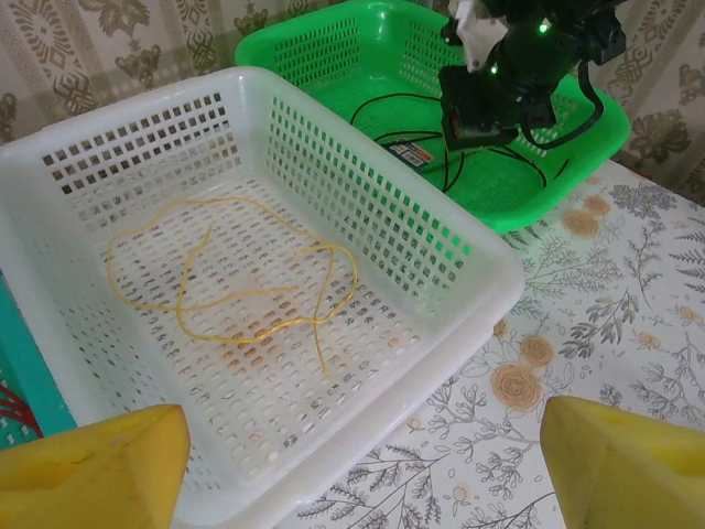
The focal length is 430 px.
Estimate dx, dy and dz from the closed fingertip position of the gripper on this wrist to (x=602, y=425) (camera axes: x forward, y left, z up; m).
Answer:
(-0.018, -0.042, 0.006)

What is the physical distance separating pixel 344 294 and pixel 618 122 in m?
0.315

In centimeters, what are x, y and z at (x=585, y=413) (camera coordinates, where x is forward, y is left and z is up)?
(8.0, -4.3, -2.8)

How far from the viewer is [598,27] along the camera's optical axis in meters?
0.260

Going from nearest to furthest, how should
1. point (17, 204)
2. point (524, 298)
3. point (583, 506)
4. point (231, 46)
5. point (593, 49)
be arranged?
1. point (583, 506)
2. point (593, 49)
3. point (17, 204)
4. point (524, 298)
5. point (231, 46)

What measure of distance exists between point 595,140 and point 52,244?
494mm

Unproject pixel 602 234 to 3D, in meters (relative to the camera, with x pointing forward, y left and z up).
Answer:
(0.453, -0.261, 0.033)

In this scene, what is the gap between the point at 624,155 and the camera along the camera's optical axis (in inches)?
22.72

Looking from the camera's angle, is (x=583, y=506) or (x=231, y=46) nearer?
(x=583, y=506)

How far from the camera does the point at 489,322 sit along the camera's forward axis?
0.256 meters

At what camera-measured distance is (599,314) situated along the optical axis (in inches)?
15.38

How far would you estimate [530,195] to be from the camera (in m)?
0.478

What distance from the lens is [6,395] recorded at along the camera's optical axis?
12.30 inches

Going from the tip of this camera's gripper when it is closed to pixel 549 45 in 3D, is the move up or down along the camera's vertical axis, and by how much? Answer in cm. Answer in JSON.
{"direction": "up", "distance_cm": 18.1}

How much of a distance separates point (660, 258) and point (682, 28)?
0.255m

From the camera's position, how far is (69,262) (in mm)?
336

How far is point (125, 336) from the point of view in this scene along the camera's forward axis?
0.330 meters

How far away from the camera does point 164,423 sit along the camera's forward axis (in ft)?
0.281

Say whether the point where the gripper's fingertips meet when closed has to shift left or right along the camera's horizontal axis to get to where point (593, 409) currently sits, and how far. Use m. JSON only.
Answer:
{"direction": "right", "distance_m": 0.044}

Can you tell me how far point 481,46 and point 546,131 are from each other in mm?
162

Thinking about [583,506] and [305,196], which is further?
[305,196]

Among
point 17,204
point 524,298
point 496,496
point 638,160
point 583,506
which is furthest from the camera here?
point 638,160

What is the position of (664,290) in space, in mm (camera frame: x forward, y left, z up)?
(412, -299, -24)

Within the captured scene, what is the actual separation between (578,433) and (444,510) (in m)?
0.247

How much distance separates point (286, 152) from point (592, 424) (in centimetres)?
39.5

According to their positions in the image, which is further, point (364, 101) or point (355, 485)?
point (364, 101)

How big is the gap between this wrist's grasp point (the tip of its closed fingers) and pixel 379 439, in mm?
132
